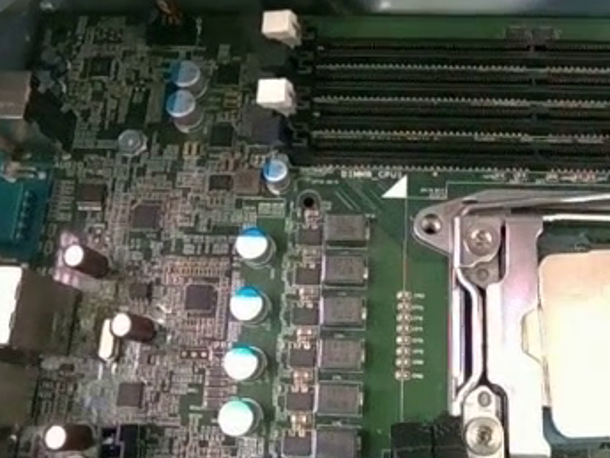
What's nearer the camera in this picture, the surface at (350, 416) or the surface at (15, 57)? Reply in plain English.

Weighing the surface at (350, 416) against the surface at (15, 57) for camera distance, the nearer is the surface at (350, 416).

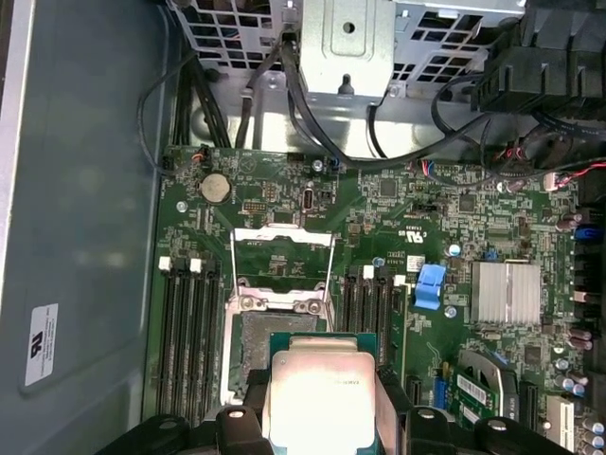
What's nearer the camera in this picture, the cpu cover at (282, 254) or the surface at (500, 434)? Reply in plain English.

Weighing the cpu cover at (282, 254) against the surface at (500, 434) for camera distance, the nearer is the surface at (500, 434).

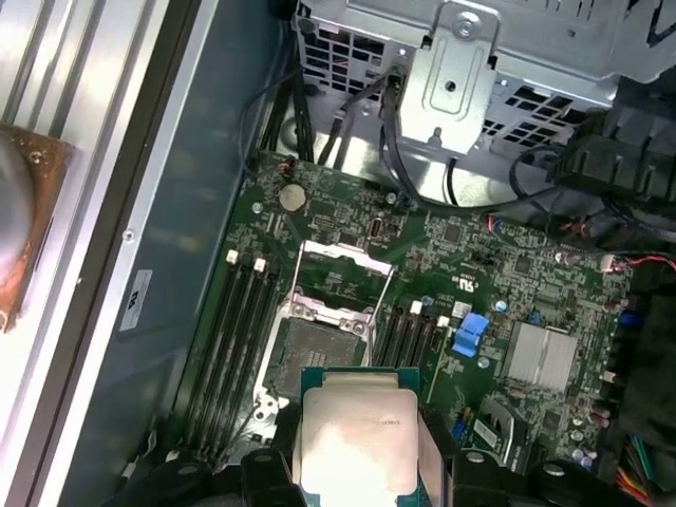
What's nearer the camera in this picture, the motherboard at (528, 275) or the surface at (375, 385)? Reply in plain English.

Weighing the motherboard at (528, 275) against the surface at (375, 385) for camera distance, the nearer is the surface at (375, 385).

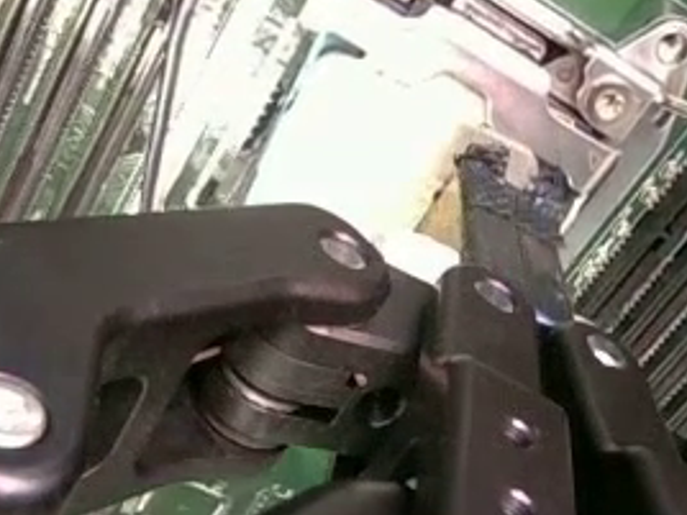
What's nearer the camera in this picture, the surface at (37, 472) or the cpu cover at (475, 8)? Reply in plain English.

Weighing the surface at (37, 472) against the cpu cover at (475, 8) for camera distance, the nearer is the surface at (37, 472).

